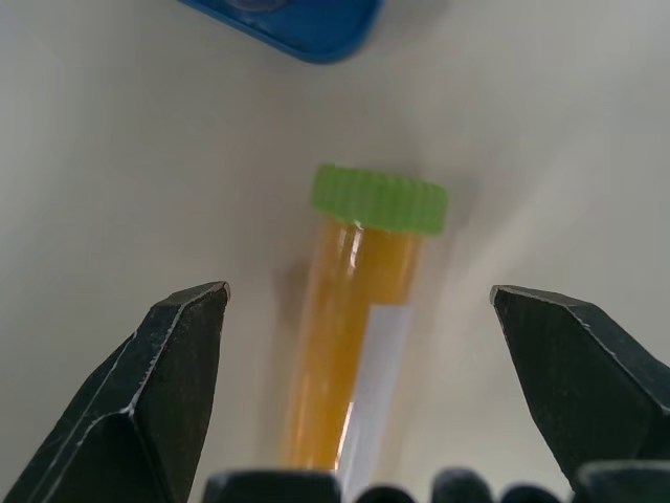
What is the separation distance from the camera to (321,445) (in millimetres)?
115

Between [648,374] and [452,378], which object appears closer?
[648,374]

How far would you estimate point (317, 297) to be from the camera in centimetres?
11.6

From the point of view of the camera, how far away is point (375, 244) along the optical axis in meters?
0.108

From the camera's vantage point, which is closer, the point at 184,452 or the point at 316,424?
the point at 184,452

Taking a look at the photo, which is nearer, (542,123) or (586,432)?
(586,432)

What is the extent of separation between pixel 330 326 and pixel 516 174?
0.069 meters

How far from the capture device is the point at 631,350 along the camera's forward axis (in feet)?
0.213

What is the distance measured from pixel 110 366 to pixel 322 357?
0.202ft

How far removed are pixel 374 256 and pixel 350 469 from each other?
60mm

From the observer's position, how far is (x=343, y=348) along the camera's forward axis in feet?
0.367

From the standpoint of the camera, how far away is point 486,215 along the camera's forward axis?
12.0cm

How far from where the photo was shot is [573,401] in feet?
0.236

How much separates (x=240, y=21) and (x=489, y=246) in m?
0.097

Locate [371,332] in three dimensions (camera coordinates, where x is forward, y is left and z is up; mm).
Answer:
(111, -11, -22)

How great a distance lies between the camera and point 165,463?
0.063 metres

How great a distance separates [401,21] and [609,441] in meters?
0.110

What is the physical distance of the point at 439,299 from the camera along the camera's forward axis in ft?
0.403

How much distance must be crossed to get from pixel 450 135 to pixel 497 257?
3.8 cm

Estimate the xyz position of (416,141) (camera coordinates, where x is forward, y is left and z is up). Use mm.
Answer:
(119, -25, 32)

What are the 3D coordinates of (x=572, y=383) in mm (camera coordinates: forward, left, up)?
(72, -43, -23)
